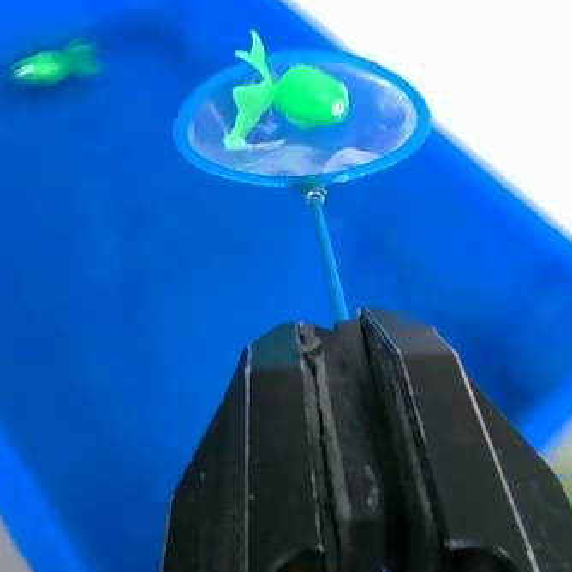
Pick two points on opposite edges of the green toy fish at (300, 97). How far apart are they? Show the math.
Real size ~ 3.6 cm
Opposite edges: (234, 89), (348, 103)
Size in pixels = sqrt((348 - 234)**2 + (103 - 89)**2) = 115 px
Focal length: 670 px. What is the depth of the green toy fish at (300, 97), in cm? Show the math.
Depth = focal length * real size / size in pixels = 670 * 3.6 / 115 = 21.0 cm
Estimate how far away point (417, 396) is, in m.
0.07
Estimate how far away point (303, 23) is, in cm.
27.0
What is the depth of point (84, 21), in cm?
33.0
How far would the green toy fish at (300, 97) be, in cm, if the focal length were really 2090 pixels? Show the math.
Depth = focal length * real size / size in pixels = 2090 * 3.6 / 115 = 65.4 cm
